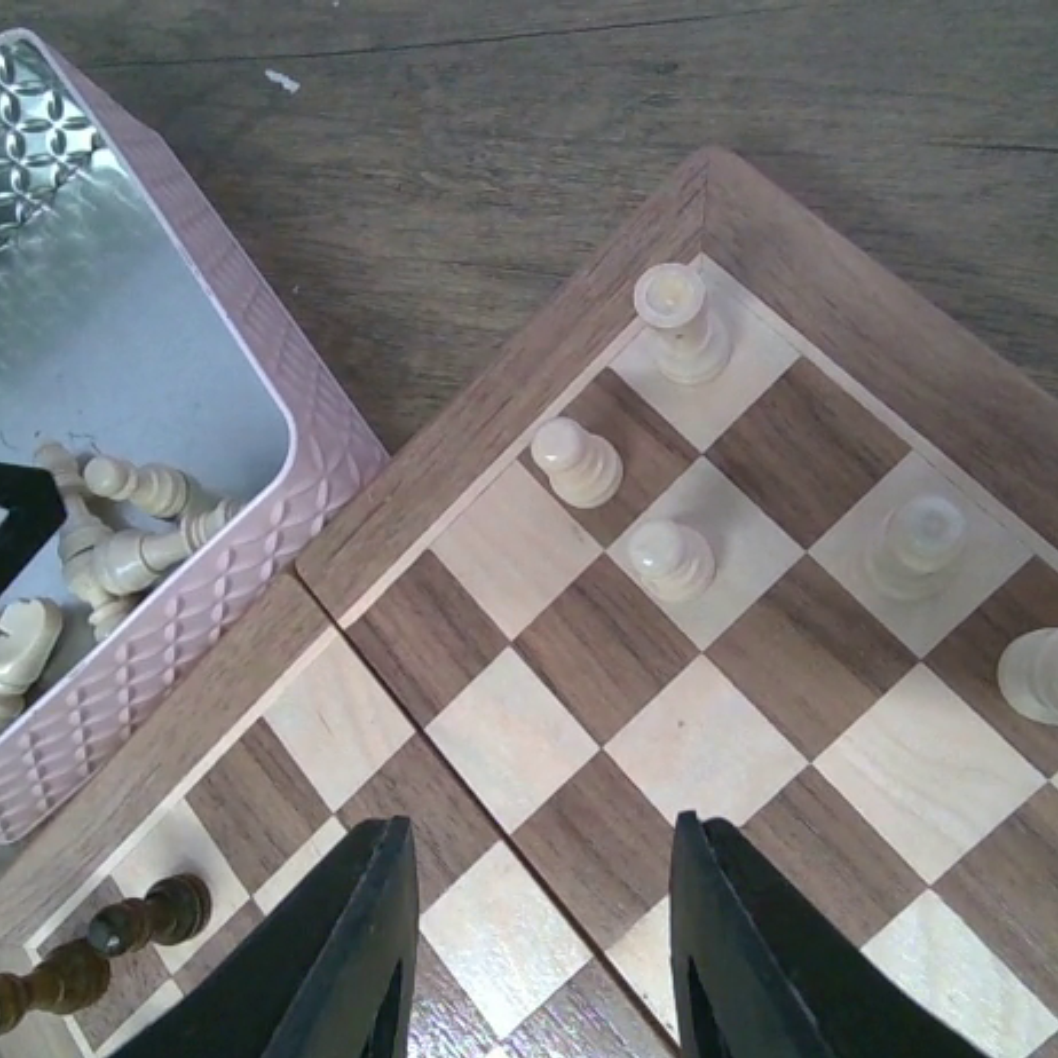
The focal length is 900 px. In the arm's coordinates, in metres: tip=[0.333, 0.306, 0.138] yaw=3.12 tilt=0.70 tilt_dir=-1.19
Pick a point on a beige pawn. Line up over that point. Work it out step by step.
Beige pawn: at (580, 459)
Spot straight below the gripper: (685, 805)
Error right in the image ≈ -0.015 m
Error up in the image ≈ 0.068 m
Image right, in the arm's axes = (cos(yaw), sin(yaw)) = (cos(3.12), sin(3.12)) = (-1.000, 0.022)
Image up, in the arm's axes = (-sin(yaw), cos(yaw)) = (-0.022, -1.000)
Move = error right × image right + error up × image up = -0.015 × (-1.000, 0.022) + 0.068 × (-0.022, -1.000) = (0.014, -0.068) m
New position = tip + move = (0.333, 0.306) + (0.014, -0.068) = (0.347, 0.238) m
Distance to move = √(0.014² + (-0.068)²) = 0.069 m
Lined up before moving (within 0.02 m)? 0.069 ≥ 0.02, so no
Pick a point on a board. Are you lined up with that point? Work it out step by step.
Board: at (1052, 882)
Spot straight below the gripper: (685, 805)
Error right in the image ≈ 0.066 m
Error up in the image ≈ -0.013 m
Image right, in the arm's axes = (cos(yaw), sin(yaw)) = (cos(3.12), sin(3.12)) = (-1.000, 0.022)
Image up, in the arm's axes = (-sin(yaw), cos(yaw)) = (-0.022, -1.000)
Move = error right × image right + error up × image up = 0.066 × (-1.000, 0.022) + (-0.013) × (-0.022, -1.000) = (-0.066, 0.014) m
New position = tip + move = (0.333, 0.306) + (-0.066, 0.014) = (0.267, 0.320) m
Distance to move = √((-0.066)² + 0.014²) = 0.067 m
Lined up (within 0.02 m)? 0.067 ≥ 0.02, so no
